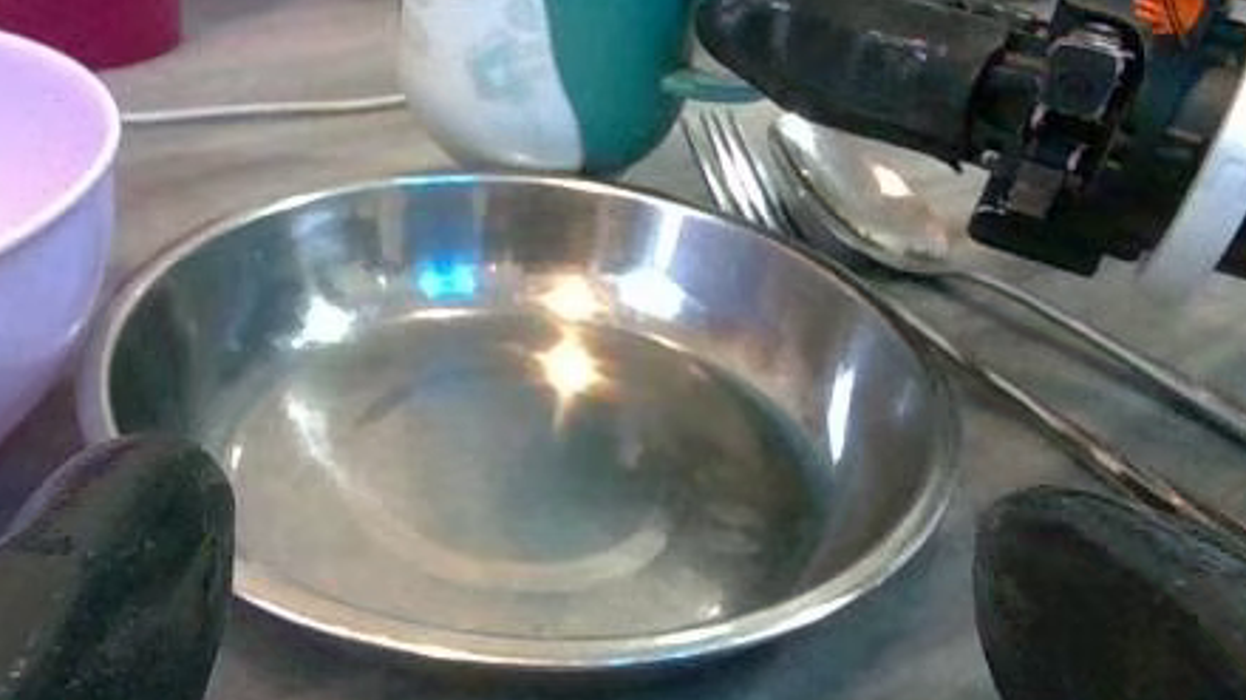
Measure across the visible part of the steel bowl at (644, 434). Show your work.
Physical span ≈ 14.9 cm
Endpoints: (79, 383), (957, 463)
Apparent span = √((957 - 79)² + (463 - 383)²) = 882 px
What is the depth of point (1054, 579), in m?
0.090
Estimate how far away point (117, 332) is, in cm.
19.9
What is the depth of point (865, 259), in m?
0.317
